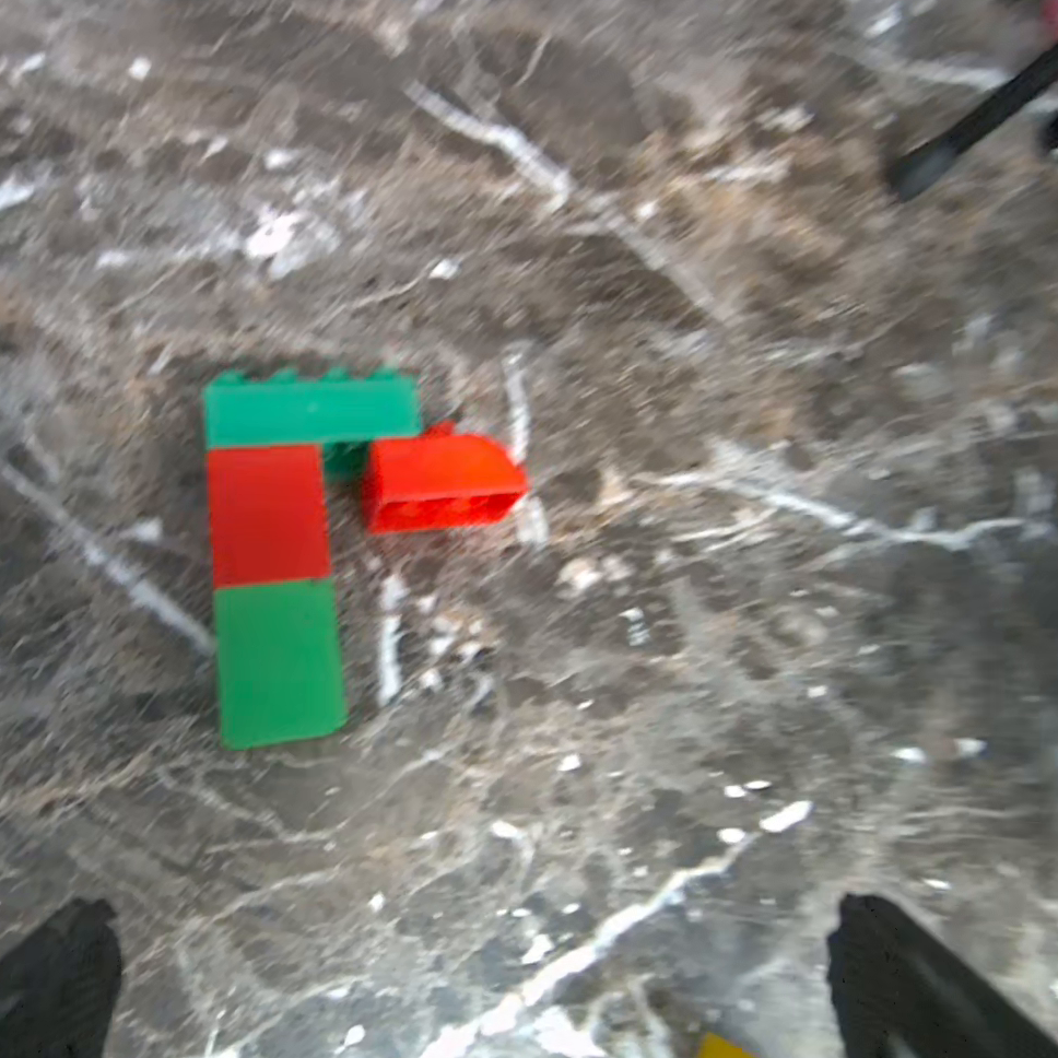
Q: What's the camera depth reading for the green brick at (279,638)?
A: I'd estimate 19.8 centimeters.
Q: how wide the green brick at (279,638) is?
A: Somewhere near 3.2 centimeters.
